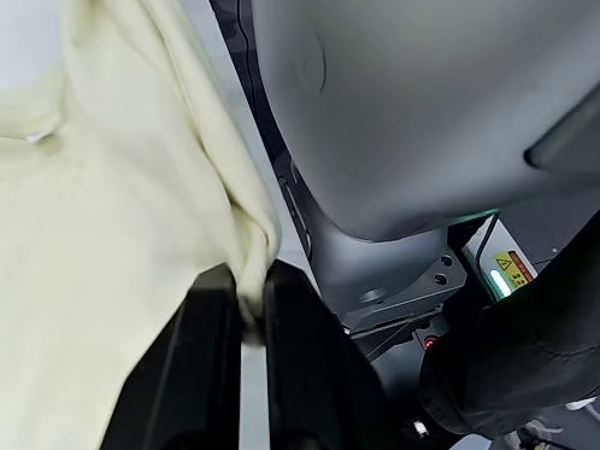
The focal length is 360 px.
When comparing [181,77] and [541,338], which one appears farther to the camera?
[541,338]

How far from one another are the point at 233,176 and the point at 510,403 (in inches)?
17.75

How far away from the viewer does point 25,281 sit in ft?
0.500

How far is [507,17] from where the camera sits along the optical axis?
0.283ft

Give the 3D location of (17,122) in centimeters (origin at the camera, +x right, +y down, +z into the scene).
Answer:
(-14.4, -5.2, 18.5)

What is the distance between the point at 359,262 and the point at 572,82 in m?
0.147

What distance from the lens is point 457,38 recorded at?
3.71 inches

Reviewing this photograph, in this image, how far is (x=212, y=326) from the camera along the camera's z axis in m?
0.065

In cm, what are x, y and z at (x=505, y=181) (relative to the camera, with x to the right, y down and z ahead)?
(5.7, -1.2, 10.6)

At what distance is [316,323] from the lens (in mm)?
67

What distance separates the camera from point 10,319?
0.144 m

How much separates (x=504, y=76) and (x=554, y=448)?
107.7 cm

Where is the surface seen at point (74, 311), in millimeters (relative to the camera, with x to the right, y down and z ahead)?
(-95, 36, 145)

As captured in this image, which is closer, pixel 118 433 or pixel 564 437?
pixel 118 433

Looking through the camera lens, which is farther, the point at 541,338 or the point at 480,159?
the point at 541,338

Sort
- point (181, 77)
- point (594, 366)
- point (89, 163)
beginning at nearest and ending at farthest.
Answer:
1. point (181, 77)
2. point (89, 163)
3. point (594, 366)

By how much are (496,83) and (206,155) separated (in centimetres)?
7.7

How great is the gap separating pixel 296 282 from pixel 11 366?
0.134 meters

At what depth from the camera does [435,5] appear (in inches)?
3.76

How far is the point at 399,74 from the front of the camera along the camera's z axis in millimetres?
108

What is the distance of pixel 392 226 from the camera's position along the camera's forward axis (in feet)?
0.422

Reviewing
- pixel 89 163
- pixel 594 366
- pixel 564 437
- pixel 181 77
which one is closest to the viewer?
pixel 181 77

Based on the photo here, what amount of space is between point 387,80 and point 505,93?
3.2cm
